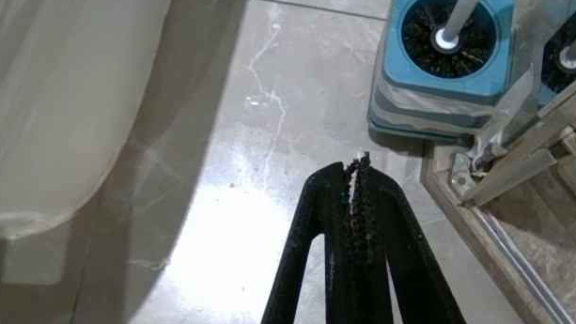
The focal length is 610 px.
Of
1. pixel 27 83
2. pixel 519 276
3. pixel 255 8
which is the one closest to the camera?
pixel 27 83

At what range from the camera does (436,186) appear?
622mm

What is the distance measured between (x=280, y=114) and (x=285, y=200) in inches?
3.65

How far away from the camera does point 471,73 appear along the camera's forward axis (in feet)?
1.686

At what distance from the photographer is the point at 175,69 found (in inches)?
25.92

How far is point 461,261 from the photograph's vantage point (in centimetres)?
62.5

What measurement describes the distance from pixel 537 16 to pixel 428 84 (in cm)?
9.6

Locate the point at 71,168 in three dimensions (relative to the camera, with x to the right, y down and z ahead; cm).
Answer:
(-20.6, 0.6, 57.5)

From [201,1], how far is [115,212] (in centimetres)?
24.5

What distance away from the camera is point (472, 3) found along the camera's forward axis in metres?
0.470

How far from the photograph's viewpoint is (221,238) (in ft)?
2.045

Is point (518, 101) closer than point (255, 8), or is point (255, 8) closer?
point (518, 101)

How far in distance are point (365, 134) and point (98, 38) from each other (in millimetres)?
286

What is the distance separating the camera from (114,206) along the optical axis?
627 mm

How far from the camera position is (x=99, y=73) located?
0.562 m

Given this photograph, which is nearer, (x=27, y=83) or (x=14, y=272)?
(x=27, y=83)

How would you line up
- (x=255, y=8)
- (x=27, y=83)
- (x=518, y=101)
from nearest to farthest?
1. (x=27, y=83)
2. (x=518, y=101)
3. (x=255, y=8)

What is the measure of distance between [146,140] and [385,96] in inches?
9.96

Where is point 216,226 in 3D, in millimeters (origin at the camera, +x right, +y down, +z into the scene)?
(-77, 66, 626)

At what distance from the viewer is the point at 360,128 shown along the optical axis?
66.5 cm

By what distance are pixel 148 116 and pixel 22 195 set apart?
0.551ft

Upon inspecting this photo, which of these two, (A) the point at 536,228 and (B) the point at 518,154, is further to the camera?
(A) the point at 536,228

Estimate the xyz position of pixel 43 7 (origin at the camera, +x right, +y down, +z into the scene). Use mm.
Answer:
(-142, -89, 359)
